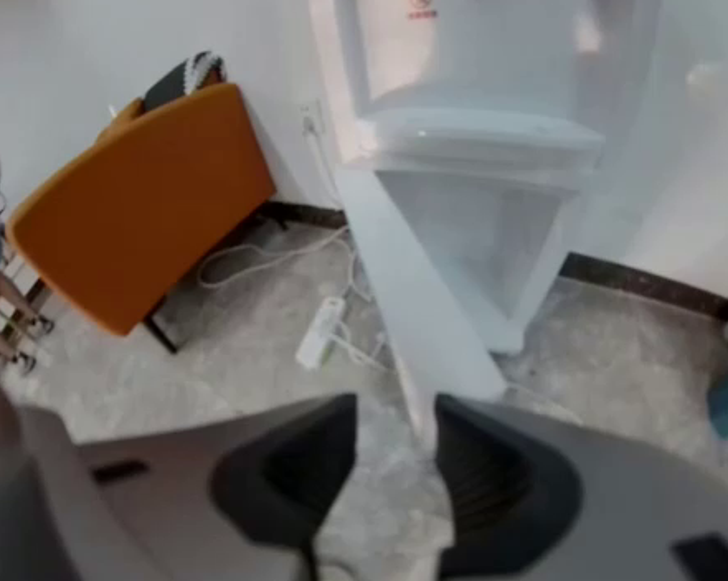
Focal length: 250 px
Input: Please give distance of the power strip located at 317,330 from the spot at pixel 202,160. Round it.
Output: 56 cm
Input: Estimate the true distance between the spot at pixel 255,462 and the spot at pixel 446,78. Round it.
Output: 30 cm
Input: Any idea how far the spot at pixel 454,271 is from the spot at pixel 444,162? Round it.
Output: 39 cm
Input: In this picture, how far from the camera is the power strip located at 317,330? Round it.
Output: 59 cm
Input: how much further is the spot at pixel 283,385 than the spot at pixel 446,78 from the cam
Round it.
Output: 36 cm
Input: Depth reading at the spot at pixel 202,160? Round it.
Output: 58 cm
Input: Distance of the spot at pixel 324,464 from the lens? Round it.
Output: 8 cm
